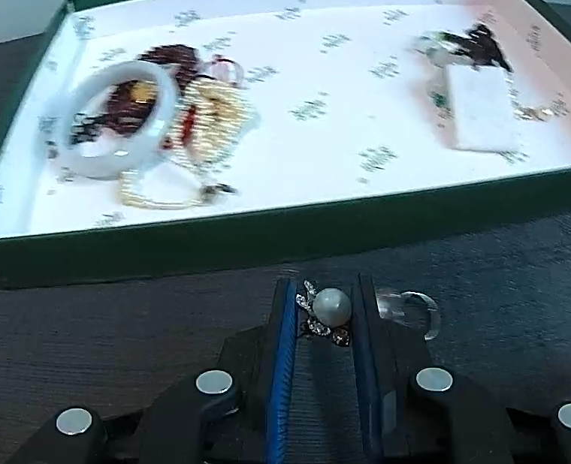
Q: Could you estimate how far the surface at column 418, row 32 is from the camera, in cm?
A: 28.3 cm
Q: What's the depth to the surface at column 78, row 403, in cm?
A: 14.9 cm
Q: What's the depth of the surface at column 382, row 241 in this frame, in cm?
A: 17.9 cm
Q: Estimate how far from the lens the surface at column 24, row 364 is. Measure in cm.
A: 15.7 cm
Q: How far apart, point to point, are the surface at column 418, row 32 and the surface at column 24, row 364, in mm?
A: 299 mm
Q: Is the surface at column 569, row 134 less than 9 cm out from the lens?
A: no
